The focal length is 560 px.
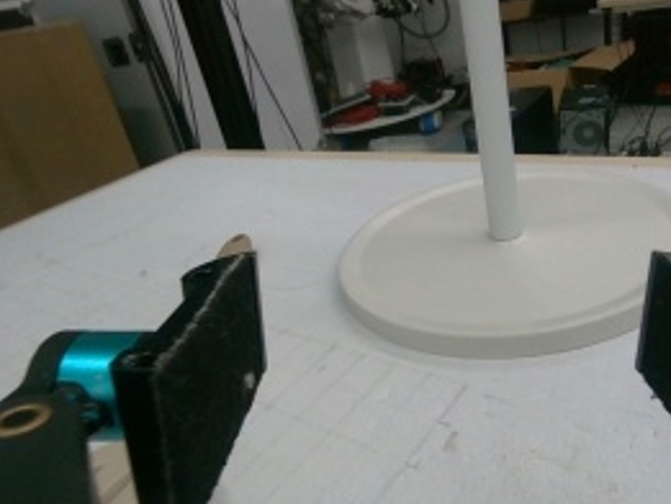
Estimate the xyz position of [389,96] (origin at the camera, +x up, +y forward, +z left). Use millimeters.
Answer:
(847, 3054, -301)

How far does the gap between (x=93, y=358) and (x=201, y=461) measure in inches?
0.79

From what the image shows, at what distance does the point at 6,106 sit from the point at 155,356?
6.858ft

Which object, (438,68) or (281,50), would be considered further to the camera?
(438,68)

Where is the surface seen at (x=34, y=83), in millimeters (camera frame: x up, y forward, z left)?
(535, 1891, 949)

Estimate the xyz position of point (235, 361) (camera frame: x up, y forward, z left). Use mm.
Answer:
(-17, 90, 16)

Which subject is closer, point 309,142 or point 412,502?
point 412,502

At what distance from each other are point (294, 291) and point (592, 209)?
19.0 centimetres

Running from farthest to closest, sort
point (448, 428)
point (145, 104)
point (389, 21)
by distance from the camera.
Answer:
point (389, 21), point (145, 104), point (448, 428)

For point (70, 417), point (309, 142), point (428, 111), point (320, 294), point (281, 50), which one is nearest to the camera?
point (70, 417)

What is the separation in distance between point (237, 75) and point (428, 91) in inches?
74.13

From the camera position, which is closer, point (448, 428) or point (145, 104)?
point (448, 428)

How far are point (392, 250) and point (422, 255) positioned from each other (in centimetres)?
2.3

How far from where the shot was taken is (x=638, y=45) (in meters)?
2.433

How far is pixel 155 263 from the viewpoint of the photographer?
0.458 meters

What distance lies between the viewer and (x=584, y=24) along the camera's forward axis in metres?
2.890

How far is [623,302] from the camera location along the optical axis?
24.0 centimetres

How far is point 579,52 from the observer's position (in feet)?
9.201

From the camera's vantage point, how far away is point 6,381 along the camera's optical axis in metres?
0.345

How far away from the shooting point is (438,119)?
3111 millimetres

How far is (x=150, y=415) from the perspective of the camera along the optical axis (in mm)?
67

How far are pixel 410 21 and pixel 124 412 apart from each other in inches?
144.21

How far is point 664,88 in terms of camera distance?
7.926 feet
